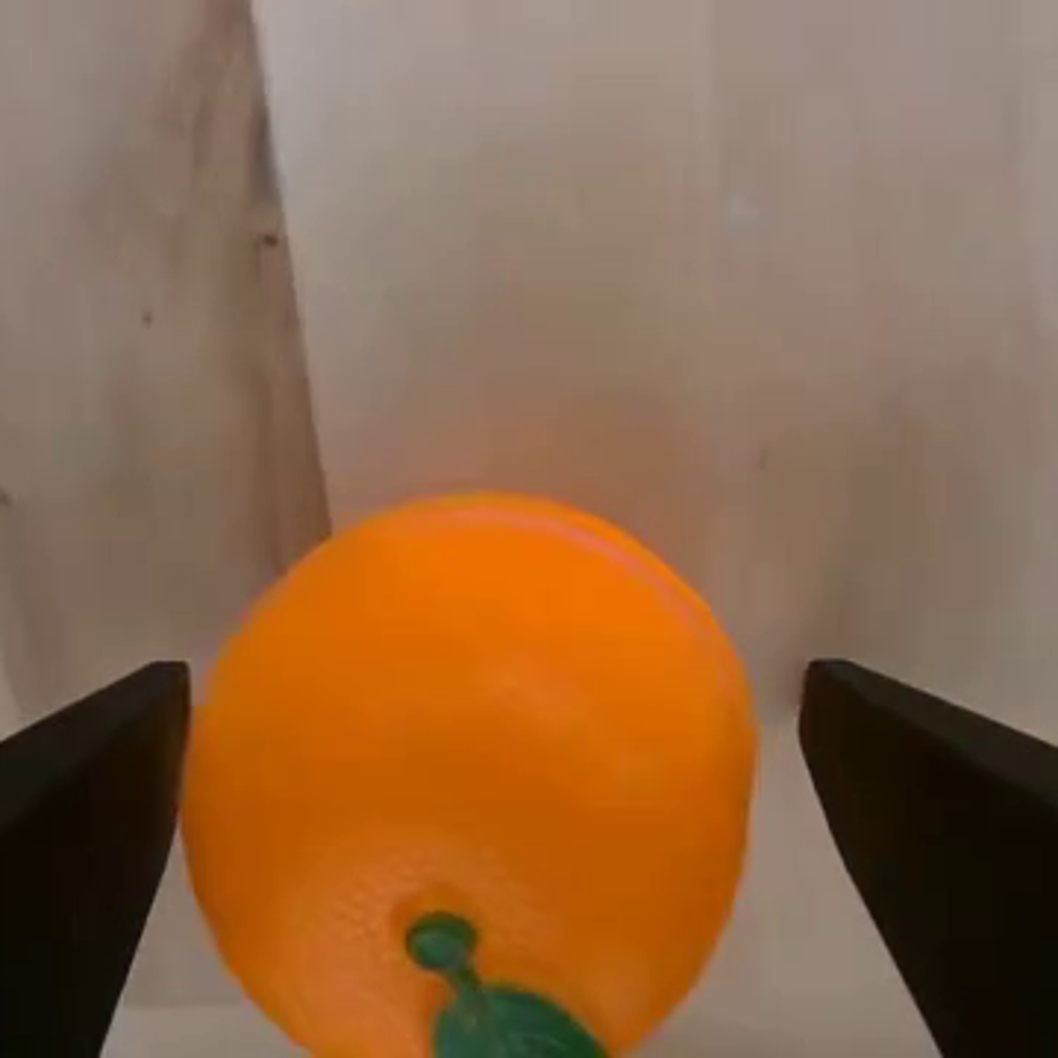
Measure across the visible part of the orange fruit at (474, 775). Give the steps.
Physical span ≈ 5.2 cm
Endpoints: (186, 775), (750, 775)
Span in pixels = 750 - 186 = 564 px
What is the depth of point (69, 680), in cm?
12.4
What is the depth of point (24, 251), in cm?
10.9
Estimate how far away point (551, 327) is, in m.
0.105
